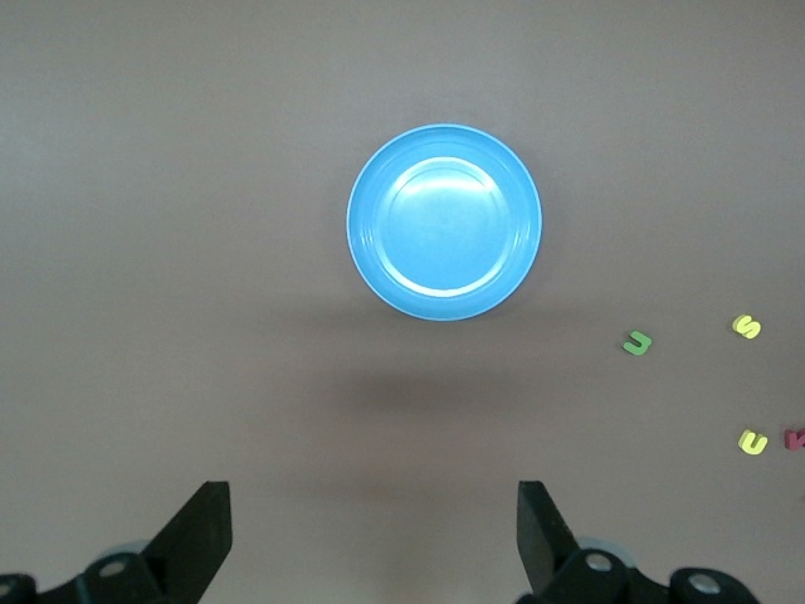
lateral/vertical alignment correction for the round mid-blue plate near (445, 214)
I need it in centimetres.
In the wrist camera view, aligning the jaws with the round mid-blue plate takes a move of 5.1 cm to the right and 12.8 cm up.
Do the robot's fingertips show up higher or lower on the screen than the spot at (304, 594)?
In the shot, the robot's fingertips appear higher than the spot at (304, 594).
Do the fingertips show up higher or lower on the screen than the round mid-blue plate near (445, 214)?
In the camera image, the fingertips appear lower than the round mid-blue plate near (445, 214).
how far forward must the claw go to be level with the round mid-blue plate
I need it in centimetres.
Along the gripper's pointing direction, the round mid-blue plate lies ahead of the fingertips by 35.8 cm.
